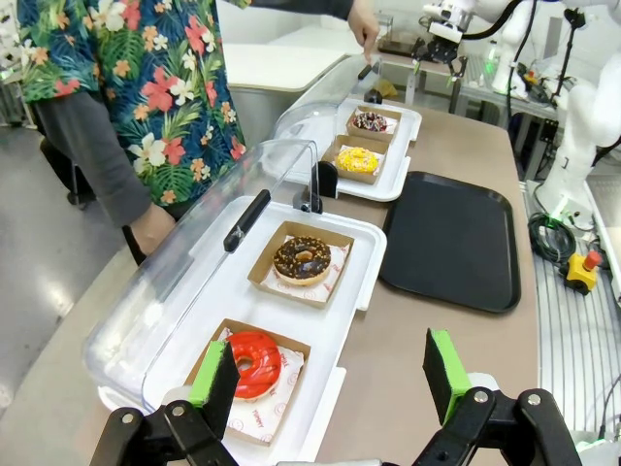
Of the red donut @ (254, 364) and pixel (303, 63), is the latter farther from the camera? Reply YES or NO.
YES

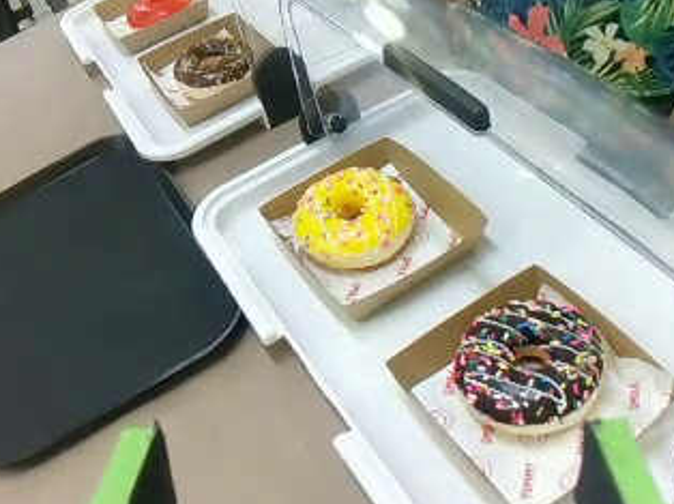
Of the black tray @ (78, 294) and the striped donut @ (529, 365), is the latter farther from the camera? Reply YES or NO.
NO

